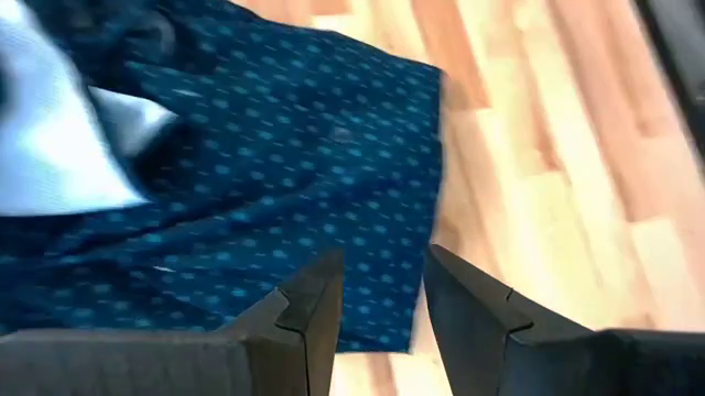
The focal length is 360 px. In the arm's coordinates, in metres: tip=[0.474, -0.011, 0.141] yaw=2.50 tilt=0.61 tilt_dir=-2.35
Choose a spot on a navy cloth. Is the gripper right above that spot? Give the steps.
Navy cloth: at (290, 172)
Spot straight below the gripper: (353, 279)
Error right in the picture ≈ -0.042 m
Error up in the picture ≈ 0.067 m
Picture right, in the arm's axes = (cos(yaw), sin(yaw)) = (cos(2.50), sin(2.50)) = (-0.801, 0.598)
Picture up, in the arm's axes = (-sin(yaw), cos(yaw)) = (-0.598, -0.801)
Move = error right * picture right + error up * picture up = -0.042 * (-0.801, 0.598) + 0.067 * (-0.598, -0.801) = (-0.006, -0.079) m
Goal = tip + move = (0.474, -0.011) + (-0.006, -0.079) = (0.468, -0.090) m
Distance to move = sqrt((-0.006)^2 + (-0.079)^2) = 0.079 m
Lined up (within 0.02 m)? 0.079 >= 0.02, so no
